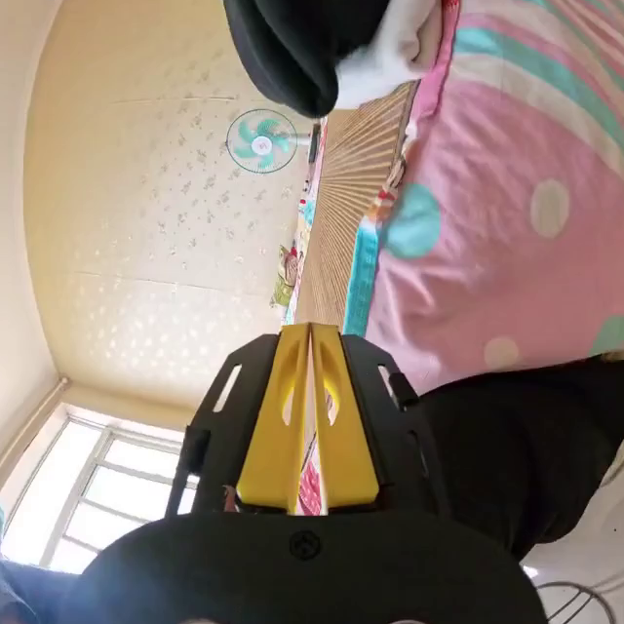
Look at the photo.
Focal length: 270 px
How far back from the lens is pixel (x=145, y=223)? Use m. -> Approximately 1.479 m.
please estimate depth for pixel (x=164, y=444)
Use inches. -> Approximately 81.1 in.
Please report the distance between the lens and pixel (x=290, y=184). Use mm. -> Approximately 1442 mm.
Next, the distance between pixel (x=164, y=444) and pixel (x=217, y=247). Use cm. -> Approximately 181.5 cm.
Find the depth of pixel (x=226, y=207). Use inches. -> Approximately 58.4 in.
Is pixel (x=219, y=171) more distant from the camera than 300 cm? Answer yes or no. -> No.
